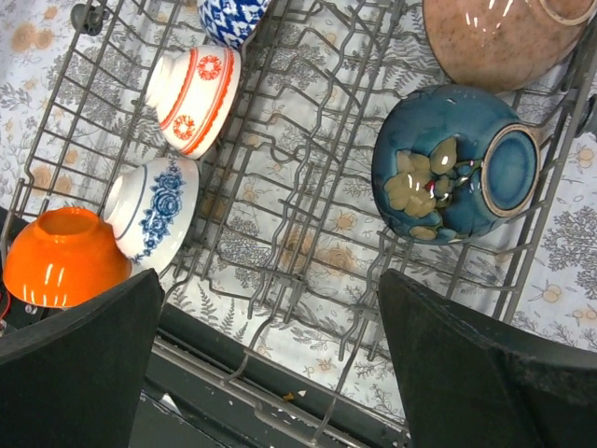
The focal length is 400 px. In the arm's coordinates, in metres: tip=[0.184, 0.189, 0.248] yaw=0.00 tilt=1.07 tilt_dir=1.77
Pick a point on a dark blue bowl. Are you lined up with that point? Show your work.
Dark blue bowl: pixel (453, 163)
Going straight down, the gripper lands at: (358, 287)
Gap right in the picture ≈ 0.078 m
Gap up in the picture ≈ 0.075 m
Picture right, in the arm's axes = (cos(yaw), sin(yaw)) = (cos(0.00), sin(0.00)) = (1.000, 0.000)
Picture up, in the arm's axes = (-sin(yaw), cos(yaw)) = (0.000, 1.000)
Move = gap right × picture right + gap up × picture up = 0.078 × (1.000, 0.000) + 0.075 × (0.000, 1.000) = (0.078, 0.075) m
Target = tip + move = (0.184, 0.189) + (0.078, 0.075) = (0.262, 0.264) m
Distance to move = √(0.078² + 0.075²) = 0.108 m
Lined up (within 0.02 m)? 0.108 ≥ 0.02, so no
